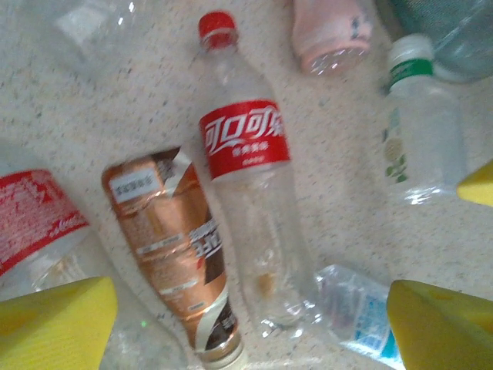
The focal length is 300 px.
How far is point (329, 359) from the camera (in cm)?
26.0
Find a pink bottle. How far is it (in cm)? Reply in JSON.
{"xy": [331, 31], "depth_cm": 24.6}
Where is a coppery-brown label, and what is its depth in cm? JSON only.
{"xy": [173, 247], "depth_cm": 18.0}
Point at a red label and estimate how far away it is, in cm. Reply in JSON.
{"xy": [246, 146], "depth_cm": 20.0}
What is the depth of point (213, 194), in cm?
25.0
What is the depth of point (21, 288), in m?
0.158
